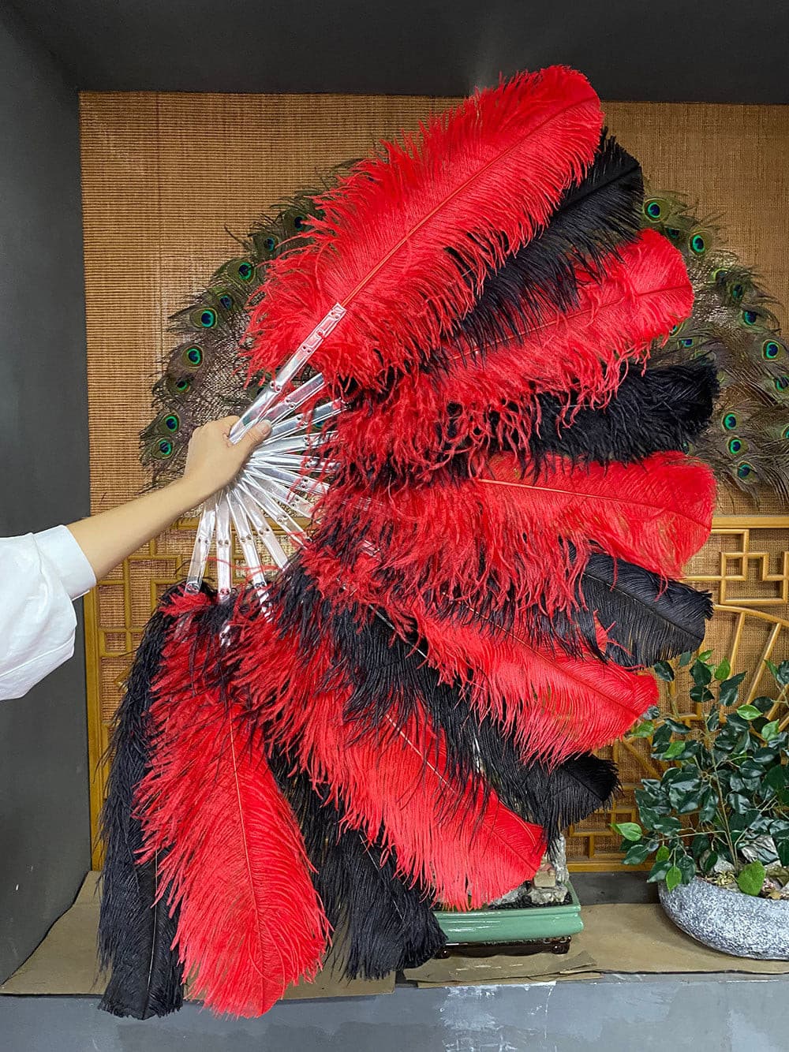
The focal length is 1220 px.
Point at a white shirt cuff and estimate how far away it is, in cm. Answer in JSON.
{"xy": [66, 560], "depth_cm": 127.0}
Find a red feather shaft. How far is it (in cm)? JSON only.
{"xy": [227, 844], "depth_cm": 135.3}
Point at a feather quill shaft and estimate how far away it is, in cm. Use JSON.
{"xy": [428, 227], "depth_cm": 131.1}
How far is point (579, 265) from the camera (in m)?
1.340
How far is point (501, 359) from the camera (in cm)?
132.7
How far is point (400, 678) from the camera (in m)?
1.327
